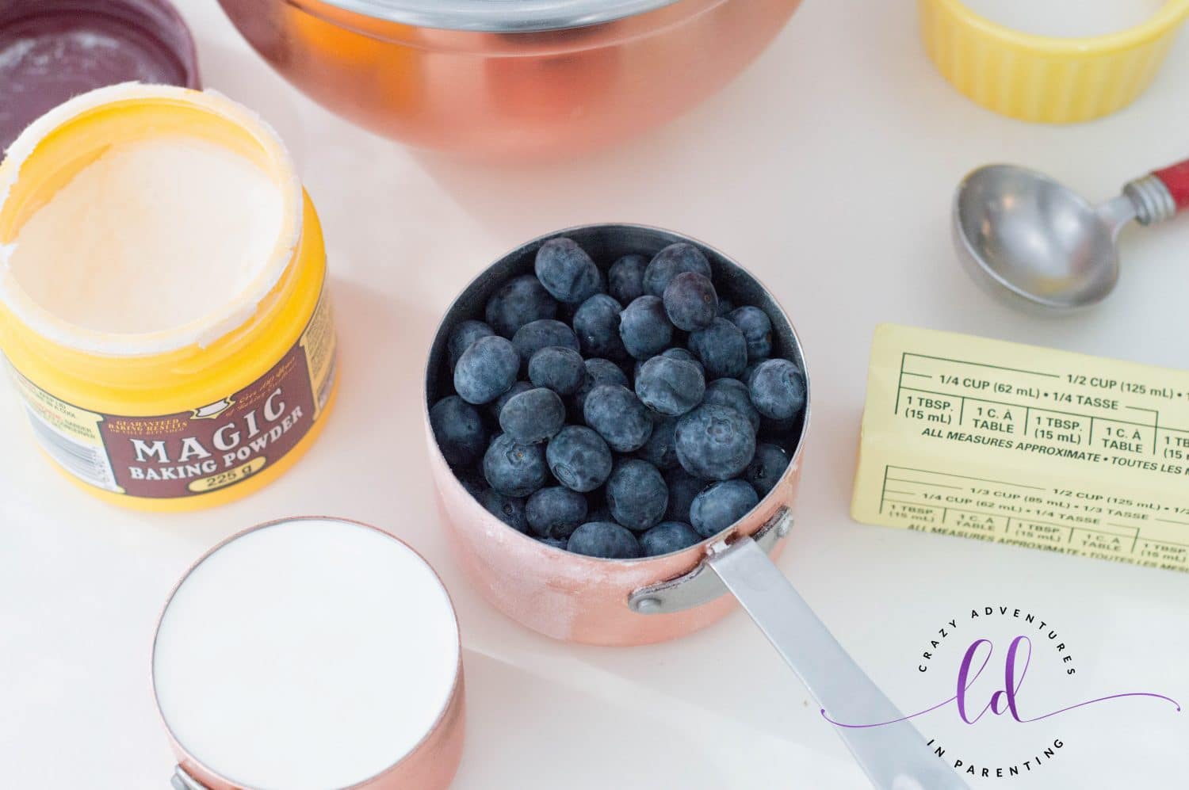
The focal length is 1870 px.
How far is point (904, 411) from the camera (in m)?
0.422
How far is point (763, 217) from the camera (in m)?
0.493
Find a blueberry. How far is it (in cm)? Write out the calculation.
Location: (715, 442)
Edges: (677, 433), (754, 452)
Apparent size = sqrt((754 - 677)^2 + (452 - 433)^2) = 79 px
Real size ≈ 1.7 cm
Distance from the camera = focal length * real size / apparent size = 1870 * 1.7 / 79 = 40.2 cm
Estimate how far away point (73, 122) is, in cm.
43.0
